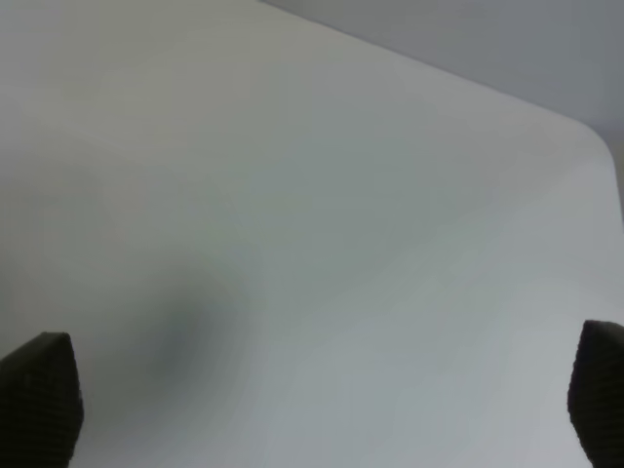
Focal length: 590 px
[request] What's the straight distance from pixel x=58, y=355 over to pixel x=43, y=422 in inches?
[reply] 0.5 inches.
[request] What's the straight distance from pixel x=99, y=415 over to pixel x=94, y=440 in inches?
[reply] 0.3 inches.
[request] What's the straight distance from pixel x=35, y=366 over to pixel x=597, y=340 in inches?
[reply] 4.0 inches.
